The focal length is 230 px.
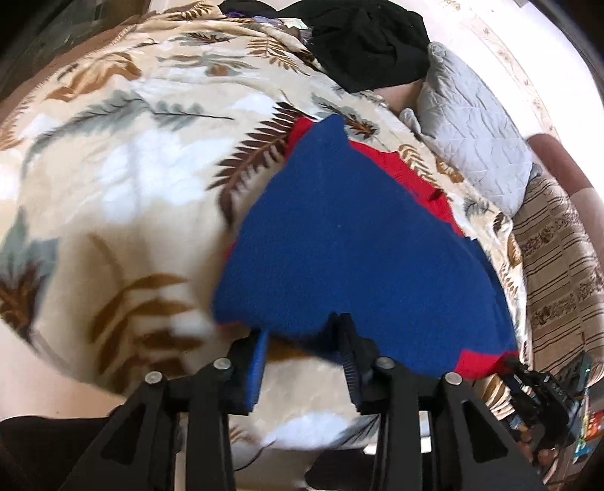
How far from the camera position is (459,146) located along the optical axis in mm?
427

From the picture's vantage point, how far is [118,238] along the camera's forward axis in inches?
4.30

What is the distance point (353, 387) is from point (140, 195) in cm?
16.3

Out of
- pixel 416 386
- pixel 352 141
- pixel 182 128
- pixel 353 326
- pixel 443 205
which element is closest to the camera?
pixel 416 386

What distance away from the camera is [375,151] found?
27.7cm

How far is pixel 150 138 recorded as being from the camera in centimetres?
13.7

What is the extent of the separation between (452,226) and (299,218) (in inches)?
11.78

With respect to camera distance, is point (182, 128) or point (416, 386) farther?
point (182, 128)

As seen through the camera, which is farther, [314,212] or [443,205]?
[443,205]

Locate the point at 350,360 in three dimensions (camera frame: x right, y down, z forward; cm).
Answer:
(2.0, 4.0, 8.7)

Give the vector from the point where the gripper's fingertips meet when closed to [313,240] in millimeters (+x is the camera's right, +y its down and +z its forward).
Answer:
(7, -47, 6)

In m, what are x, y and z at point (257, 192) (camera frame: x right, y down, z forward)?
(-0.035, -0.054, 0.176)

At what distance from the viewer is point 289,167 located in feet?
0.512

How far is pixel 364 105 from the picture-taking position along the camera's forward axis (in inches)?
15.92

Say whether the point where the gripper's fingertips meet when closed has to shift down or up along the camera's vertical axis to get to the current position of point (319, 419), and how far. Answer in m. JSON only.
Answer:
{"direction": "down", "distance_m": 0.079}

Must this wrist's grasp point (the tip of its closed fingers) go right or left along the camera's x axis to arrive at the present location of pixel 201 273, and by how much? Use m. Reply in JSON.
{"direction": "left", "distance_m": 0.058}

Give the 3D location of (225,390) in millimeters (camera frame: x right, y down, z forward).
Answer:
(-26, 45, 68)

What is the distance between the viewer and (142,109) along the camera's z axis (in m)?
0.136

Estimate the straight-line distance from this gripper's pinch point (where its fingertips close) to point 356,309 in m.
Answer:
0.038

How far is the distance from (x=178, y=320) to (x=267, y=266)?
0.194 ft

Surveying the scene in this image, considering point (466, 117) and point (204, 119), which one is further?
point (466, 117)

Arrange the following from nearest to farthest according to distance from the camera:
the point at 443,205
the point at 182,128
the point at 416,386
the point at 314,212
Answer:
the point at 416,386, the point at 314,212, the point at 182,128, the point at 443,205

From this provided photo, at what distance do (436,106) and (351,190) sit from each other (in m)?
0.481

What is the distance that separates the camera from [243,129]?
0.196m

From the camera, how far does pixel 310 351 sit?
0.120 meters

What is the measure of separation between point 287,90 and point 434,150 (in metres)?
0.387

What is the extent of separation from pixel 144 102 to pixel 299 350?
25.0cm
